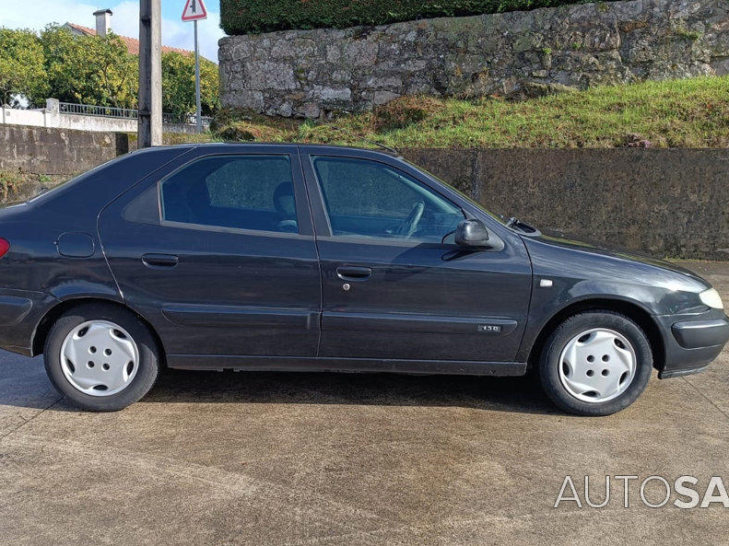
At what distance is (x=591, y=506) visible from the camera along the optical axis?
3.07 metres

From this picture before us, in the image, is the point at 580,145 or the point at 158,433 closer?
the point at 158,433

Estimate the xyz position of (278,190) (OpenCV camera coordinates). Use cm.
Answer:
(-51, -50, 415)

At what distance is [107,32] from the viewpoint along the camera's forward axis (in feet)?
244

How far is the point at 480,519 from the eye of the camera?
9.59 ft

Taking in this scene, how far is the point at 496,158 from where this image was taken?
10226 mm

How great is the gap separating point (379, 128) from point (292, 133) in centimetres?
202

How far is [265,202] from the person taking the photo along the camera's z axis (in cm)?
412

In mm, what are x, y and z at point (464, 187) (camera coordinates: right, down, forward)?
(1479, -1277, 10421)

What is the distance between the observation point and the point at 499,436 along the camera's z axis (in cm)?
382

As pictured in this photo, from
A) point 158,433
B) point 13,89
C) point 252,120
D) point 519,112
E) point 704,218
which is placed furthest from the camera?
point 13,89

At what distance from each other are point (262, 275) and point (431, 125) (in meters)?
9.02

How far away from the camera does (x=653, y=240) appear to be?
981 cm

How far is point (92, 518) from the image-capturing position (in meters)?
2.83

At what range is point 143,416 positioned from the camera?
158 inches

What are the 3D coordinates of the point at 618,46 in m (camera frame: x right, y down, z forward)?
(4.55, -4.06, 12.62)

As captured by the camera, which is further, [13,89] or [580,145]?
[13,89]

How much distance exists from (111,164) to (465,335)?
2369 mm

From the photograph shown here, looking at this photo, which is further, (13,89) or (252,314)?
(13,89)

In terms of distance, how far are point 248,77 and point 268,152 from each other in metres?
11.2

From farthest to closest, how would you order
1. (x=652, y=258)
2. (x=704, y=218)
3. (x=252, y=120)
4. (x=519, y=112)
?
(x=252, y=120) > (x=519, y=112) > (x=704, y=218) > (x=652, y=258)

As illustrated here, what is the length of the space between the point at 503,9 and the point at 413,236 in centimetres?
1064

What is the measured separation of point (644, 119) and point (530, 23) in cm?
333
